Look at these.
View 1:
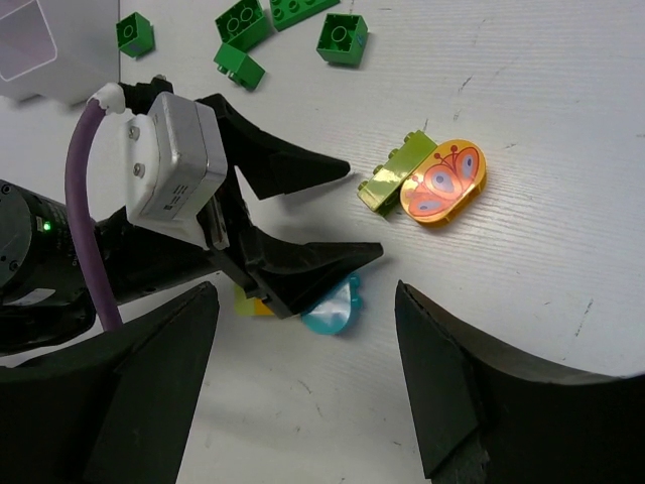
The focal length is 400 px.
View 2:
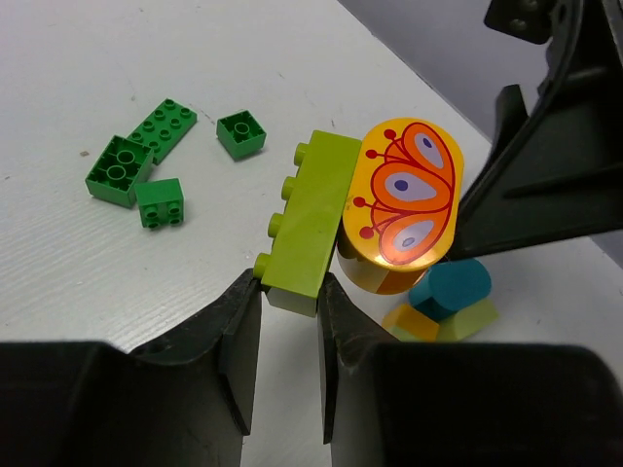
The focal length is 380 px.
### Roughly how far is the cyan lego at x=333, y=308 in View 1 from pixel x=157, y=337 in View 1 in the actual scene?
The straight-line distance between the cyan lego at x=333, y=308 in View 1 and pixel x=157, y=337 in View 1 is 20.5 cm.

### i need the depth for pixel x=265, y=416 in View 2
In camera coordinates, pixel x=265, y=416 in View 2 has a depth of 25.4 cm.

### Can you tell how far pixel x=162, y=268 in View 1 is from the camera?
The z-distance from the camera to pixel x=162, y=268 in View 1 is 23.8 cm.

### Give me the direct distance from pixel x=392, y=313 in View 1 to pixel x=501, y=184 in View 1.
The actual distance between pixel x=392, y=313 in View 1 and pixel x=501, y=184 in View 1 is close to 12.4 cm.

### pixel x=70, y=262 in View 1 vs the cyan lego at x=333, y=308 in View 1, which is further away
Between the cyan lego at x=333, y=308 in View 1 and pixel x=70, y=262 in View 1, the one that lies farther from the camera is the cyan lego at x=333, y=308 in View 1.

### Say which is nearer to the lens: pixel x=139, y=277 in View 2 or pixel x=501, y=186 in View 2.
Checking pixel x=139, y=277 in View 2 against pixel x=501, y=186 in View 2, the one with less depth is pixel x=501, y=186 in View 2.

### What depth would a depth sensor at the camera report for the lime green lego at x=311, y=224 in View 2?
Looking through the camera, the lime green lego at x=311, y=224 in View 2 is about 13.3 cm away.

